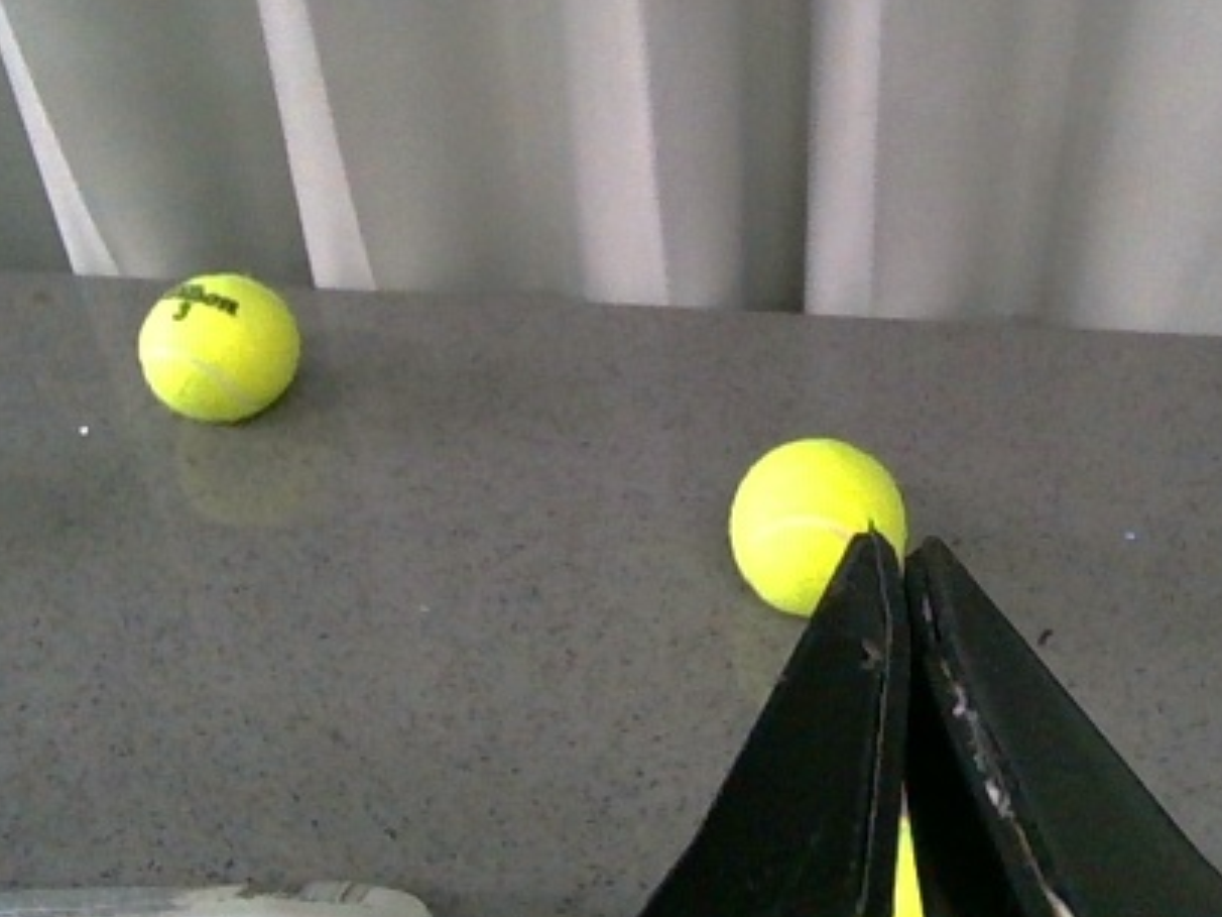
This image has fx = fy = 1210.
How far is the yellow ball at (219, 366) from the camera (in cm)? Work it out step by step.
Physical size ≈ 6.8 cm
Edge pixels: (219, 276), (219, 422)
Apparent size = 422 - 276 = 146 px
Depth = focal length × physical size / apparent size = 1210 × 6.8 / 146 = 56.4 cm
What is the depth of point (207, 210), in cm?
70.1
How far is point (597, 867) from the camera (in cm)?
38.0
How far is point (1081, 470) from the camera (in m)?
0.559
